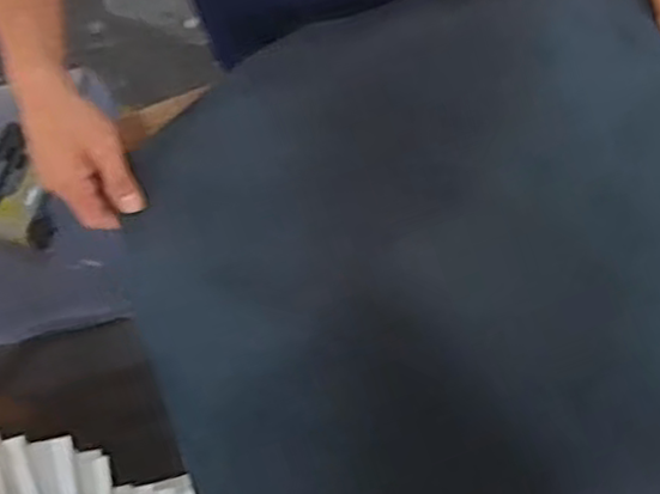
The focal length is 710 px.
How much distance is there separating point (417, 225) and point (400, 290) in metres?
0.07

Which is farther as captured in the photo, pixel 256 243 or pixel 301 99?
pixel 301 99

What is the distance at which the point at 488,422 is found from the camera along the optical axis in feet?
1.95

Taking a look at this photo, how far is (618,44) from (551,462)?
39.8 centimetres

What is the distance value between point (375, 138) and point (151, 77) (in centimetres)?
183.0

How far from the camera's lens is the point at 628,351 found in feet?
1.84

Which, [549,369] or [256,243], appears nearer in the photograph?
[549,369]

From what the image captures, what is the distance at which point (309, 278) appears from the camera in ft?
2.20

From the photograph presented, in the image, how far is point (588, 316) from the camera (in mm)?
588

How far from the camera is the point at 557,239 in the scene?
619 millimetres

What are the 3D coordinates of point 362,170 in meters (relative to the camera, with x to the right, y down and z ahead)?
(0.037, -0.070, 0.711)

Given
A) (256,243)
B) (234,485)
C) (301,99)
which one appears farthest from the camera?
(301,99)

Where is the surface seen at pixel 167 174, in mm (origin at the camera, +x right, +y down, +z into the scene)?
(-142, -62, 744)

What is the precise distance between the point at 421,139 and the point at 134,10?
185.8 centimetres

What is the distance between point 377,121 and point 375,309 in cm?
19.5

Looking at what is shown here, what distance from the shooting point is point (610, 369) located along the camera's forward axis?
1.858ft

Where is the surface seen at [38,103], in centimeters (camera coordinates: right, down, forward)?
(-23.0, -11.2, 69.6)

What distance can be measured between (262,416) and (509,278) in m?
0.25

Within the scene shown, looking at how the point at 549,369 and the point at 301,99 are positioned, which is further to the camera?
the point at 301,99

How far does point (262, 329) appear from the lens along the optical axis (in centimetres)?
64.5

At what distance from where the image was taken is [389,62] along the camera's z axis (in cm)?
76.6

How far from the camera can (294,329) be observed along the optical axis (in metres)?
0.65

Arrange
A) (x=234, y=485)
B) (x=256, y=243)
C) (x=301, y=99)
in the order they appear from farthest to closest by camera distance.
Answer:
1. (x=301, y=99)
2. (x=256, y=243)
3. (x=234, y=485)
